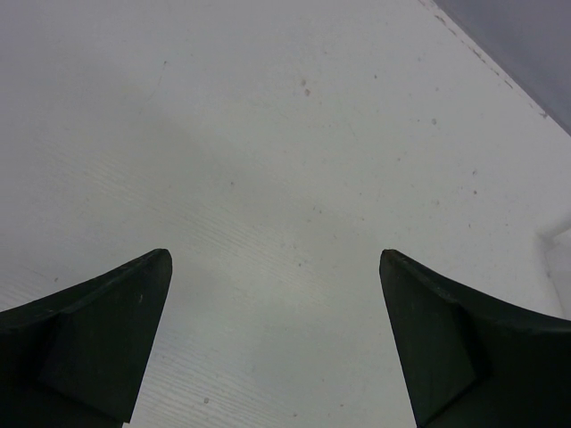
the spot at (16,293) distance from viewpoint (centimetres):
24.8
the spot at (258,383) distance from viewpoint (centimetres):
30.9
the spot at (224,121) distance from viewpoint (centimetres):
32.8
